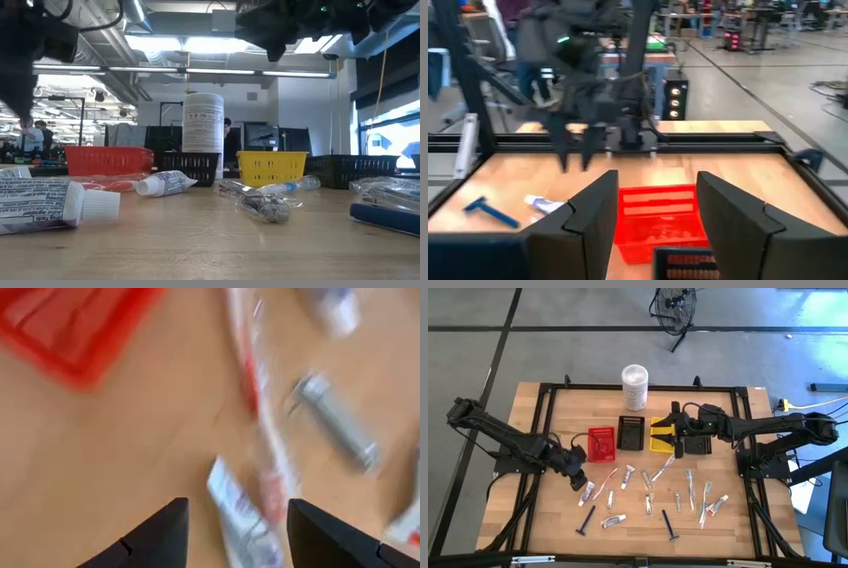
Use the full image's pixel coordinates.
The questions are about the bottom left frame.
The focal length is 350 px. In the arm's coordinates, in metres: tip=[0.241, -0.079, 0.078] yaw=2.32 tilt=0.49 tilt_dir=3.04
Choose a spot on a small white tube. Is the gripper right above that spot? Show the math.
Small white tube: at (247, 548)
Spot straight below the gripper: (164, 481)
Gap right in the image: about 0.046 m
Gap up in the image: about -0.039 m
Image right, in the arm's axes = (cos(yaw), sin(yaw)) = (cos(2.32), sin(2.32)) = (-0.681, 0.732)
Image up, in the arm's axes = (-sin(yaw), cos(yaw)) = (-0.732, -0.681)
Move = gap right * image right + gap up * image up = 0.046 * (-0.681, 0.732) + (-0.039) * (-0.732, -0.681) = (-0.003, 0.060) m
Goal = tip + move = (0.241, -0.079) + (-0.003, 0.060) = (0.238, -0.019) m
Length of the move = sqrt((-0.003)^2 + 0.060^2) = 0.060 m
Lined up (within 0.02 m)? 0.060 >= 0.02, so no
